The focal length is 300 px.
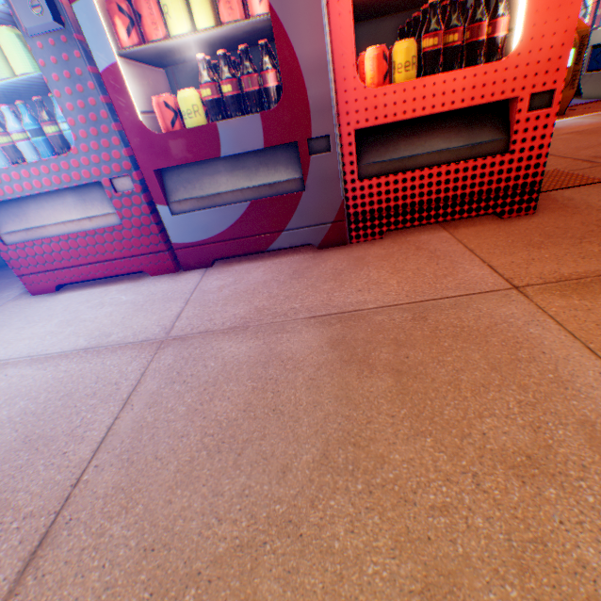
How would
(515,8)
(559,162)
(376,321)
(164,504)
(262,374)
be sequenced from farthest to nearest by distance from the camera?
(559,162) > (515,8) > (376,321) > (262,374) > (164,504)

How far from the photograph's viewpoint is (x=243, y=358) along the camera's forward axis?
3.82ft

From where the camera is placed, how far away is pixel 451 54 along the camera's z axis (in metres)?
1.50

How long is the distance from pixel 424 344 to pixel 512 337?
0.28 meters

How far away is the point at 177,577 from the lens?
0.62m

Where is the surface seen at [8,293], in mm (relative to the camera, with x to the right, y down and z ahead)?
(-2214, -54, 2289)

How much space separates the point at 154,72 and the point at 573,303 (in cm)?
252

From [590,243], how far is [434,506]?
1502 mm

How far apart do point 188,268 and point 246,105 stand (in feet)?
3.41

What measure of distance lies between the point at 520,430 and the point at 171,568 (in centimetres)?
86

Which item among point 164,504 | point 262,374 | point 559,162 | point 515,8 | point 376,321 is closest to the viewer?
point 164,504

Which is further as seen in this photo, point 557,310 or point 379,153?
point 379,153

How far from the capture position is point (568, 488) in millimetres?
628

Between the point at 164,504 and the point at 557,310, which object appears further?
the point at 557,310

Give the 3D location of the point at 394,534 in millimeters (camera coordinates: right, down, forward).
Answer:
(191, 478, 615)

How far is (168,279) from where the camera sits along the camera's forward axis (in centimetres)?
197

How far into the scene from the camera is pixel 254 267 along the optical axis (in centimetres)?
188

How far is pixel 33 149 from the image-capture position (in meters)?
1.81

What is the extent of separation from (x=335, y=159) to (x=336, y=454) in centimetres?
147

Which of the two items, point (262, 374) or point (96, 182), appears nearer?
point (262, 374)

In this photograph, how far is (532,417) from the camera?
2.52 feet

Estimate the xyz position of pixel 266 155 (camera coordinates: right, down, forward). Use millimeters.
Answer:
(-196, -825, 1719)

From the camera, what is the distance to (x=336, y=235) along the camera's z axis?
1.88 metres
